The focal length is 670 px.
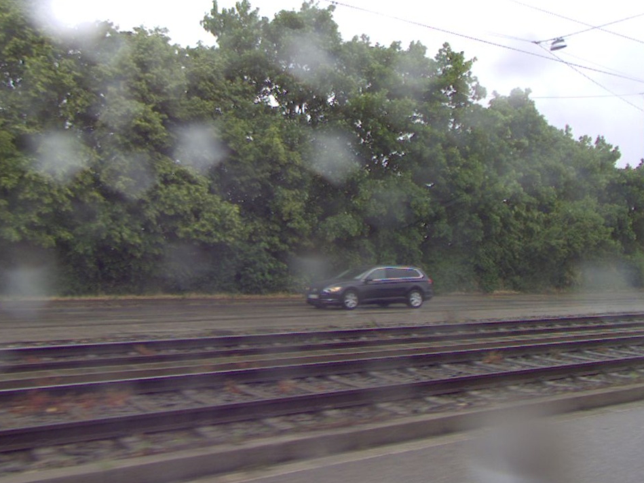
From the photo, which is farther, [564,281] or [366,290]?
[564,281]

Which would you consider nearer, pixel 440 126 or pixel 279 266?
pixel 279 266

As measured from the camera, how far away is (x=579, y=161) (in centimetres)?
4244

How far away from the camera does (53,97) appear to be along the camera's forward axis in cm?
2485

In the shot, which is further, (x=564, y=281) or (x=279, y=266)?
(x=564, y=281)

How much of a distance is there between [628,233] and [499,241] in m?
13.3

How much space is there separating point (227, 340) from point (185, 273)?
1789 cm

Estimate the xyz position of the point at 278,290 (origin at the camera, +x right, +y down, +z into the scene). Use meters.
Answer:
(-1.96, 2.05, 29.14)

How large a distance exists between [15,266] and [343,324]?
1598cm

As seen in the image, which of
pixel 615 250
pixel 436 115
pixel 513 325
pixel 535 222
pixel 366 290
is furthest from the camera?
pixel 615 250

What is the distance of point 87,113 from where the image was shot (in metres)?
26.3

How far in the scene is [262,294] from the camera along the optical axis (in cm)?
2432

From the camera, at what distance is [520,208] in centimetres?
3810

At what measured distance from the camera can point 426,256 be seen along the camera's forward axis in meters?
33.3

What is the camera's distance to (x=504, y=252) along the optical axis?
37.5 m

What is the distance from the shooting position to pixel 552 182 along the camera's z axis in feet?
135

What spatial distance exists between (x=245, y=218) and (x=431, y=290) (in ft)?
26.0

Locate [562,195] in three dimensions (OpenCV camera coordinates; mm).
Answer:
(13807, -2596, 41930)

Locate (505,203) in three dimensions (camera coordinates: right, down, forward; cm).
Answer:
(935, -190, 3683)

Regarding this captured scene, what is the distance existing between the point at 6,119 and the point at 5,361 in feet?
60.5

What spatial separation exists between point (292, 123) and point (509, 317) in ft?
57.2

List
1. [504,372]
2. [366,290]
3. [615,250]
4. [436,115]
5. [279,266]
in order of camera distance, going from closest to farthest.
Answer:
[504,372], [366,290], [279,266], [436,115], [615,250]

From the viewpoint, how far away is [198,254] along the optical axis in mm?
26807
